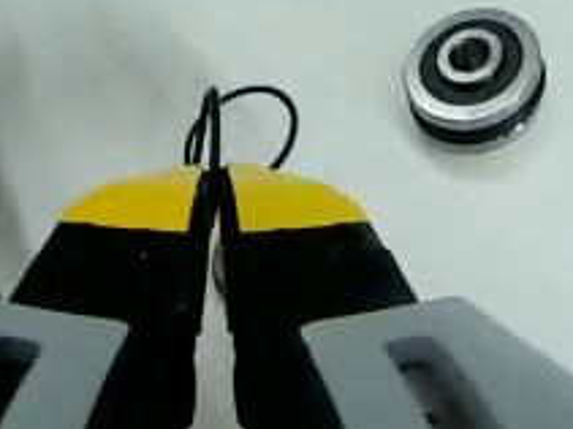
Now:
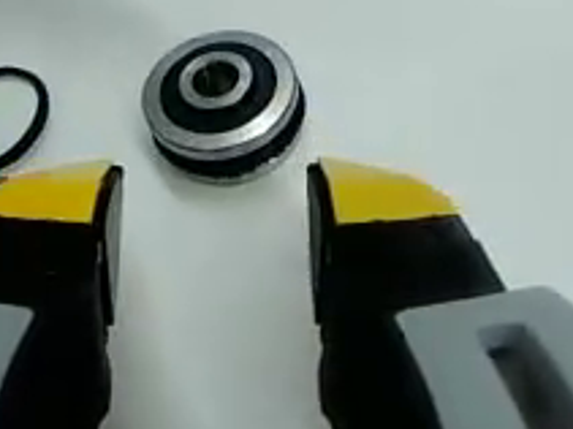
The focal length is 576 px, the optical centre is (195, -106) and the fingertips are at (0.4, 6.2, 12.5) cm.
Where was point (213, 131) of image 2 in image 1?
[469, 103]
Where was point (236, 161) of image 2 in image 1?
[491, 129]
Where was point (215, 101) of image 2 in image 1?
[471, 75]
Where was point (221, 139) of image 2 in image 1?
[476, 110]
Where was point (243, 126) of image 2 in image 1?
[495, 96]
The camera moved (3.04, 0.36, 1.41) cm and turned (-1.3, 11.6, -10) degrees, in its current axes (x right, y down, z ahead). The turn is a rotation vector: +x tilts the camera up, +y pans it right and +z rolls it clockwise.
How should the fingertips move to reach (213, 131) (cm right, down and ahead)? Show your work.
Match in image 1: (469, 103)
Lens distortion: too large to triangulate
Estimated depth ~ 13.4 cm
Right of the camera ~ 0.4 cm
Down from the camera ~ 5.9 cm
From the fingertips = (right, down, depth) - fingertips = (0.4, 5.9, 13.4) - (0.4, 6.2, 12.5) = (0.0, -0.3, 0.9) cm
Between the fingers? maybe
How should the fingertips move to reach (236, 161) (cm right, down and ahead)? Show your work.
Match in image 1: (491, 129)
Lens distortion: too large to triangulate
Estimated depth ~ 13.2 cm
Right of the camera ~ 1.0 cm
Down from the camera ~ 6.6 cm
From the fingertips = (right, down, depth) - fingertips = (1.0, 6.6, 13.2) - (0.4, 6.2, 12.5) = (0.6, 0.4, 0.7) cm
Between the fingers? maybe
